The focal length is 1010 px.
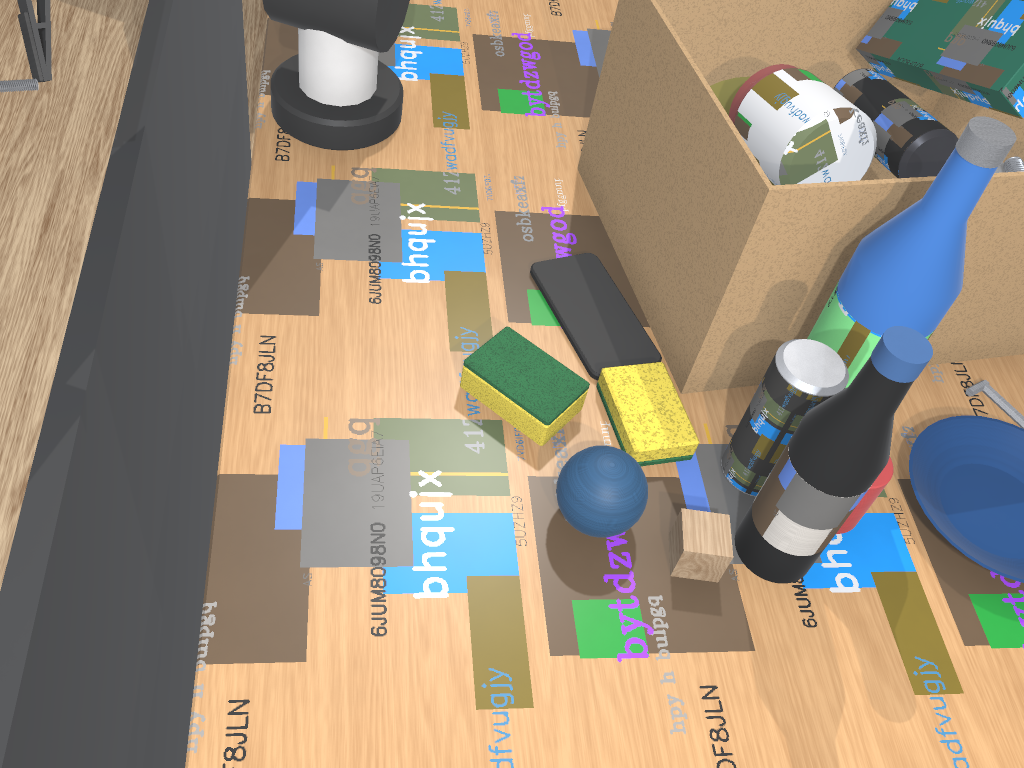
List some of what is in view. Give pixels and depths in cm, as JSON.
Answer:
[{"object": "sponge", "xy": [647, 413], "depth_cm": 80.4}]

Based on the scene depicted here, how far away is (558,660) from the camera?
2.241ft

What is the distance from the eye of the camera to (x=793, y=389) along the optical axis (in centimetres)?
70.1

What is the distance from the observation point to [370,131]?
0.988 meters

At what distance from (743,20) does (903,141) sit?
213mm

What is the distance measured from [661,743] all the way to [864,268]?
13.75 inches

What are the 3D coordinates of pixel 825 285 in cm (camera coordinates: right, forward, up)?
(24.4, 79.0, 7.7)

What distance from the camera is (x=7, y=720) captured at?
48.5 centimetres

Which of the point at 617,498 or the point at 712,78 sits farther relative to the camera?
the point at 712,78

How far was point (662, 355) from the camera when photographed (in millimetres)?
881

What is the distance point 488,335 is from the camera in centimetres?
86.6

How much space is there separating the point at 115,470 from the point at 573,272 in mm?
428

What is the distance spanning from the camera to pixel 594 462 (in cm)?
71.4

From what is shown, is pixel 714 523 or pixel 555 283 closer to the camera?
pixel 714 523

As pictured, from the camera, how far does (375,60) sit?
979mm

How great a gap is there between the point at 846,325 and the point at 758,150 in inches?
7.60

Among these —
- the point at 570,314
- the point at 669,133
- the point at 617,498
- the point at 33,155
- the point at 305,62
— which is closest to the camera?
the point at 617,498

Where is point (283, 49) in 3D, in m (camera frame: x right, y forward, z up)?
(-0.246, 1.092, 0.361)
